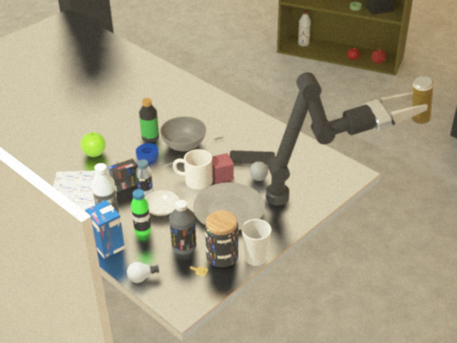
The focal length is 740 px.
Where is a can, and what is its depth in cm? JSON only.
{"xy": [423, 98], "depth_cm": 199.5}
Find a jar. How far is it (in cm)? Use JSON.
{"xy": [221, 239], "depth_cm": 187.0}
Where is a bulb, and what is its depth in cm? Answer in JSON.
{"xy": [141, 271], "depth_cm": 187.6}
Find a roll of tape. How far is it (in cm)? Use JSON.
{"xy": [147, 148], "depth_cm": 232.2}
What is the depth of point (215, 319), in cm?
264.0
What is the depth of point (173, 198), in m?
2.135
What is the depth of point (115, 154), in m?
2.320
